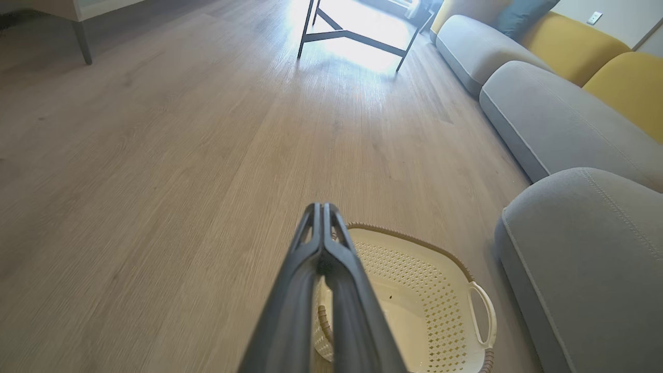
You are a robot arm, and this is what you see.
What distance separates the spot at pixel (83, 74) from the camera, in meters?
Around 0.791 m.
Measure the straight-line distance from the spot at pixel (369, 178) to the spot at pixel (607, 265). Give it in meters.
Roughly 0.575 m in a straight line.
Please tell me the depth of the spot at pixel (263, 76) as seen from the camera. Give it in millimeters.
1089 mm, roughly.
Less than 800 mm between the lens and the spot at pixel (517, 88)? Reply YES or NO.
NO.
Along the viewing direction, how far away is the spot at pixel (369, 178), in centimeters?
It's about 83.6 cm away.
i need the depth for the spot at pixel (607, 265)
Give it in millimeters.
Around 442 mm.
